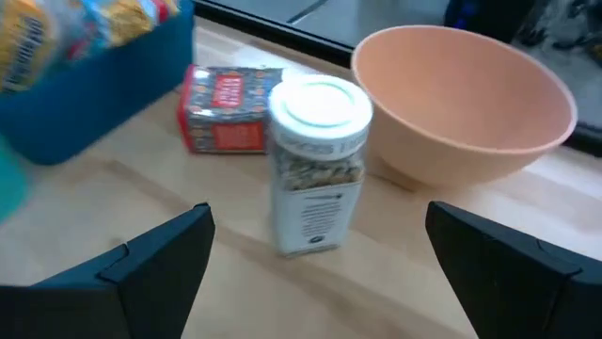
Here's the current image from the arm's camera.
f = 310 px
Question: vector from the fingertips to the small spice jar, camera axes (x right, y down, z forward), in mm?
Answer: [-1, -20, 23]

